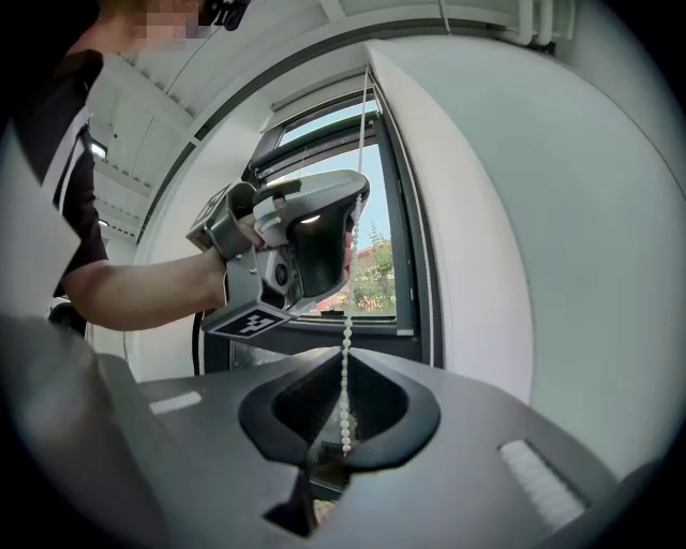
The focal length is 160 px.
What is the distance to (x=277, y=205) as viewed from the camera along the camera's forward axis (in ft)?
0.41

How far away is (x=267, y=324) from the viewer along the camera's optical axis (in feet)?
0.43

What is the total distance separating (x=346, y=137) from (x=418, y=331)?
28.68 inches

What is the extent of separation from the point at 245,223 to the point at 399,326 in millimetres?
308

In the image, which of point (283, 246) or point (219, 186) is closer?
point (283, 246)

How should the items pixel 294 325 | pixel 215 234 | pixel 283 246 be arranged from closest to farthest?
1. pixel 215 234
2. pixel 283 246
3. pixel 294 325

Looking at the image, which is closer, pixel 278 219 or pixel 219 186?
pixel 278 219

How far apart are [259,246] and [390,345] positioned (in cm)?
30.8

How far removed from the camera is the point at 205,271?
0.412 ft

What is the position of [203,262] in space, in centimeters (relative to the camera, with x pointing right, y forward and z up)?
(-14.0, 12.6, 1.0)

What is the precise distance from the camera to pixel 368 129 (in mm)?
506

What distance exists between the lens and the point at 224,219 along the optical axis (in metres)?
0.11

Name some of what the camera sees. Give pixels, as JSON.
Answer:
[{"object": "thin white beaded blind cord", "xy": [346, 342]}]

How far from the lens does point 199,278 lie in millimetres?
125

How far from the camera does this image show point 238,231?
11.1cm

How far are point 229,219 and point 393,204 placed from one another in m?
0.36

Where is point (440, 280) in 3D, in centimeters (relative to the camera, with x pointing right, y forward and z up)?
(16.5, 26.6, -1.4)

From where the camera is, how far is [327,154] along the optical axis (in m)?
0.62
